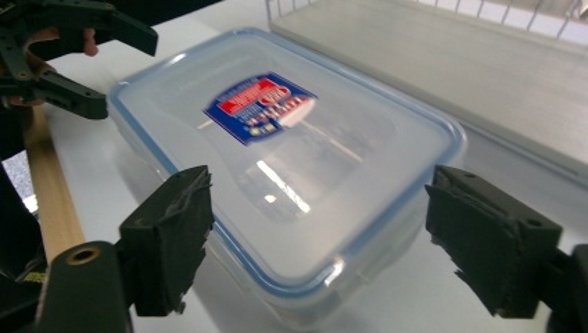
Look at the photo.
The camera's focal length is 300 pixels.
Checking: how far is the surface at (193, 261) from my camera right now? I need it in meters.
0.076 meters
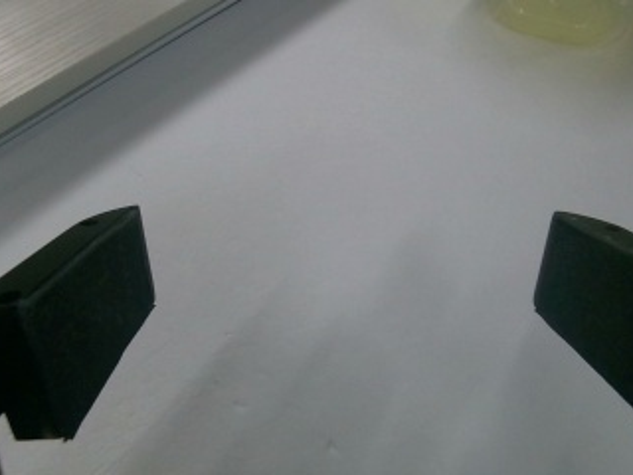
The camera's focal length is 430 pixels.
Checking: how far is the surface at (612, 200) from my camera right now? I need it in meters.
0.165 meters
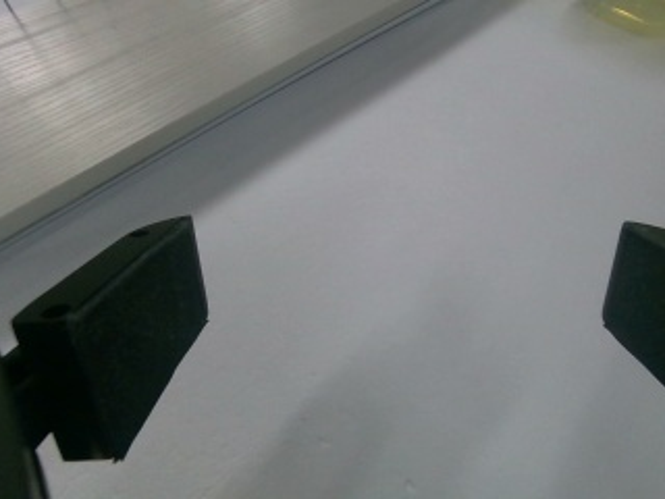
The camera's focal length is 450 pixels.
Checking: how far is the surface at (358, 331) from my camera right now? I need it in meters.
0.162 meters
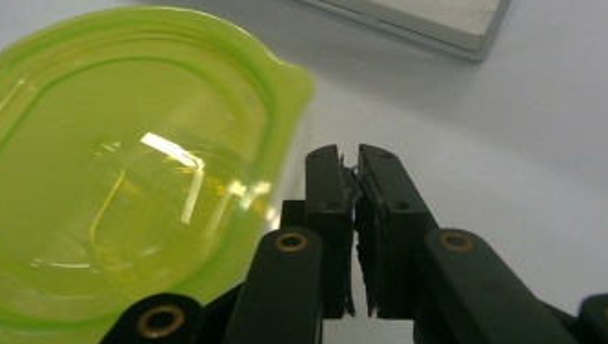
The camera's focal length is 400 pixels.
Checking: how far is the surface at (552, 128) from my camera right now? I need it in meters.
0.165 meters
